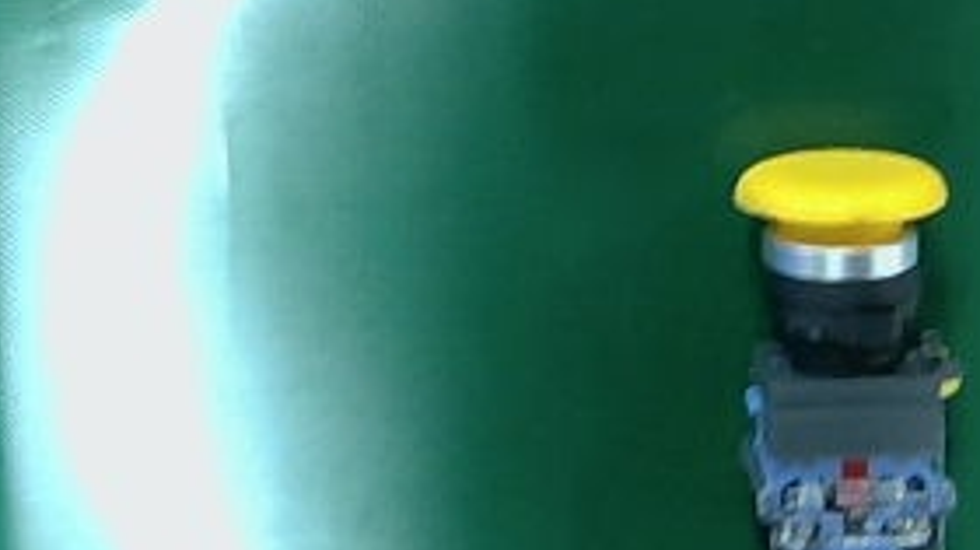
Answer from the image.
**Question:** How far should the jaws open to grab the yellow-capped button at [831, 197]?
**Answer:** ~2.0 centimetres

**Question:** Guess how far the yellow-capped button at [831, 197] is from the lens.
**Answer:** ~31.3 centimetres

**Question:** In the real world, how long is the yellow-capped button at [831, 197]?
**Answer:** ~4.1 centimetres

